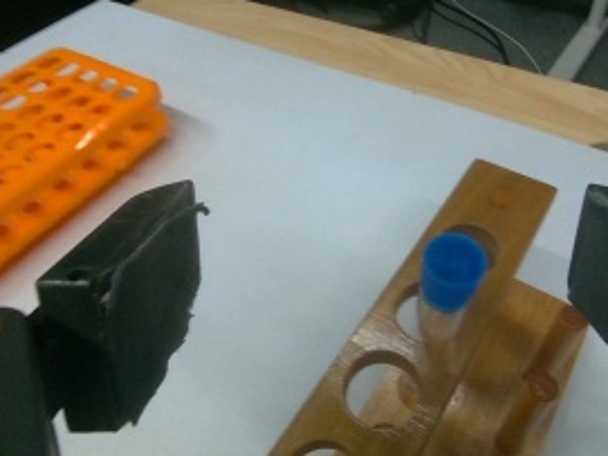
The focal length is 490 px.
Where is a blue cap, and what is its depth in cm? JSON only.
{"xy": [454, 257], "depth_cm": 12.8}
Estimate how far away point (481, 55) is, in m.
1.556
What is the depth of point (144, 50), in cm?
46.6
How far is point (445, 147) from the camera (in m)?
0.337
